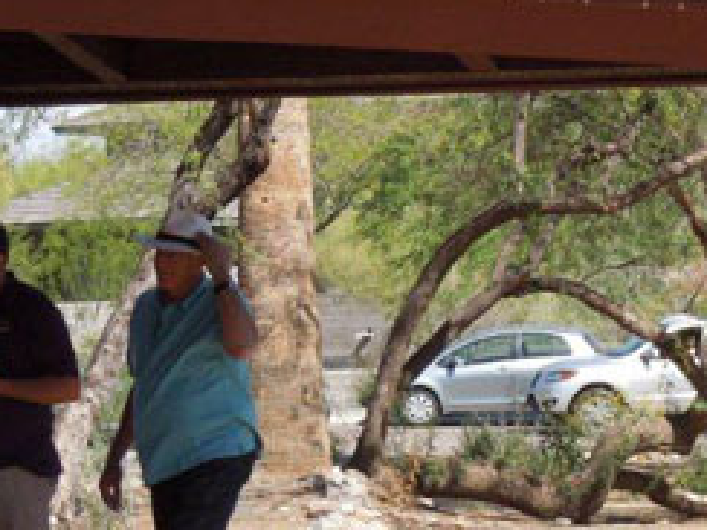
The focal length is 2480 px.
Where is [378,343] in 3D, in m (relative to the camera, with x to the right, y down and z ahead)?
(0.58, 1.84, 58.58)

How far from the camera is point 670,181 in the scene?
2258 centimetres

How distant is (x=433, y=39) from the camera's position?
25.9 ft

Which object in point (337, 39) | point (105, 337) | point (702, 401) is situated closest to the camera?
point (337, 39)

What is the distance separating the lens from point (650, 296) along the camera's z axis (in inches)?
1714

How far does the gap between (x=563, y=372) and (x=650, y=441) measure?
16.9 m

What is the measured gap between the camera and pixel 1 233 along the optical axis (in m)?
8.46

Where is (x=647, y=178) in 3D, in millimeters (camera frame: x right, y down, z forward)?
(2852, -848, 24031)

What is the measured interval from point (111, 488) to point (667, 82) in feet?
8.44

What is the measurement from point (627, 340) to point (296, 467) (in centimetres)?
2636

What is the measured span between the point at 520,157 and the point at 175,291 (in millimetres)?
14549

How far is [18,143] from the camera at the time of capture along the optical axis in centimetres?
2097

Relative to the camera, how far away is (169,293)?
8619 mm

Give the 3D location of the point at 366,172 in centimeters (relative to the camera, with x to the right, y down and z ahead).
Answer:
(18, -121, 3274)

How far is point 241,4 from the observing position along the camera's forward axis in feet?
25.1

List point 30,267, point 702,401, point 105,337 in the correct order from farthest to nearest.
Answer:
point 30,267 > point 702,401 > point 105,337

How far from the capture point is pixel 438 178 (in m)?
27.4

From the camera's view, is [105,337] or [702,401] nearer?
[105,337]

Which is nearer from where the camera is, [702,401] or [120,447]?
[120,447]

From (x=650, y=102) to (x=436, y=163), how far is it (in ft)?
15.3

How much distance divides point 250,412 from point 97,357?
11.2 meters

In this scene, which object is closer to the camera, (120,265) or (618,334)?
(120,265)

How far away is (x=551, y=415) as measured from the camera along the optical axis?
925 inches
